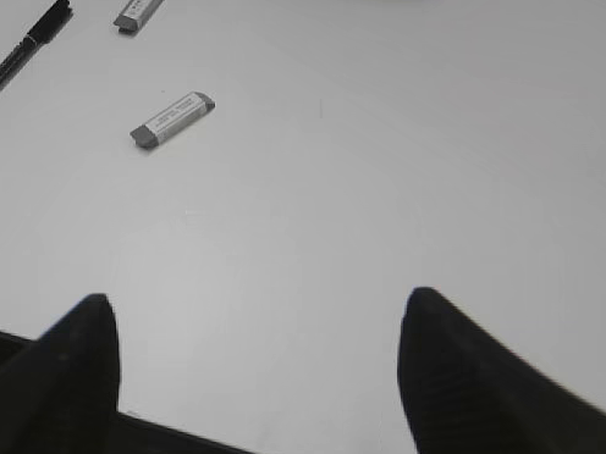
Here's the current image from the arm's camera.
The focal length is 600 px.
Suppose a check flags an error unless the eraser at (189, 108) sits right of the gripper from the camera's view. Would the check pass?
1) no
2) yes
1) no

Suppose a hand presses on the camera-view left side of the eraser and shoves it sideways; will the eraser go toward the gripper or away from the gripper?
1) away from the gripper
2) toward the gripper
2) toward the gripper

